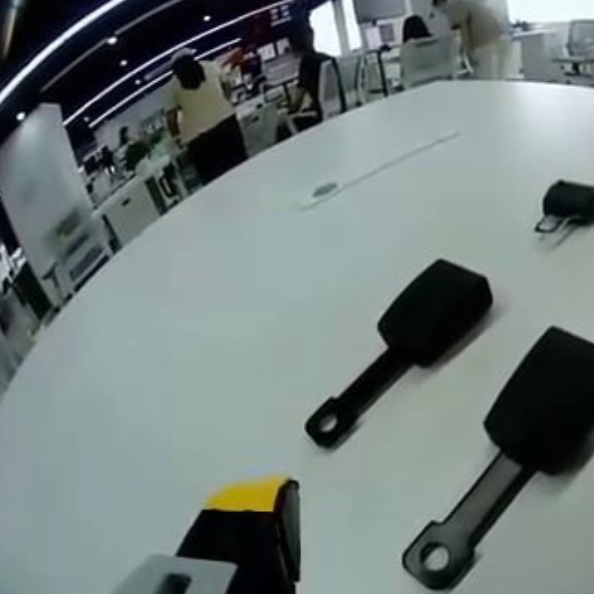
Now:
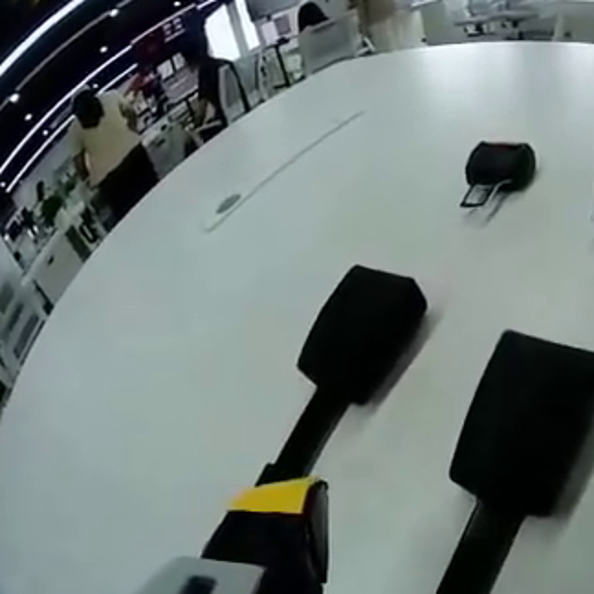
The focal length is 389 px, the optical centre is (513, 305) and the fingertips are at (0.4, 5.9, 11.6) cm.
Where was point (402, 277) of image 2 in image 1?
[477, 275]
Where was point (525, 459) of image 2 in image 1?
[546, 419]
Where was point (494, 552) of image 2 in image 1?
[503, 495]
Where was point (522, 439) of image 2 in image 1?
[548, 404]
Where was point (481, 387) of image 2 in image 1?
[521, 365]
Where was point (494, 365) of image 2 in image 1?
[535, 350]
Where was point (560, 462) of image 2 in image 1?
[574, 434]
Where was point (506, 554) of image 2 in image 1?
[513, 499]
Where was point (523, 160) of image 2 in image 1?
[593, 200]
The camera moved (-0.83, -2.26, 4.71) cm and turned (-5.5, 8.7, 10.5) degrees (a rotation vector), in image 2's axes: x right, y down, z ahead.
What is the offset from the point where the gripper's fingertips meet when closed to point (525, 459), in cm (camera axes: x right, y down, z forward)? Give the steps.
Same point in image 1: (546, 419)
Lens distortion: small
Without the rotation = (546, 419) rotated by (5.5, -8.7, -10.5) degrees = (503, 377)
Parallax in y = 377 − 459 = -82 px
Pixels from centre = 377 − 305 = 72 px
Depth = (focal length × move down − pixels from centre × move ahead) / parallax = (389 × (-2.26) − 72 × 4.71) / (-82) = (-879.14 − 339.12) / (-82) = -1218.26 / (-82) = 14.9 cm
Right of the camera ≈ 0.5 cm
Down from the camera ≈ 6.2 cm
From the fingertips = (right, down, depth) − fingertips = (0.5, 6.2, 14.9) − (0.4, 5.9, 11.6) = (0.1, 0.3, 3.3) cm
Between the fingers? no
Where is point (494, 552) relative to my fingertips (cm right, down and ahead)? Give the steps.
Same point in image 1: (503, 495)
Lens distortion: too large to triangulate
Depth by eye ≈ 13.7 cm
Right of the camera ≈ -0.8 cm
Down from the camera ≈ 10.2 cm
From the fingertips = (right, down, depth) − fingertips = (-0.8, 10.2, 13.7) − (0.4, 5.9, 11.6) = (-1.2, 4.3, 2.1) cm
Between the fingers? no
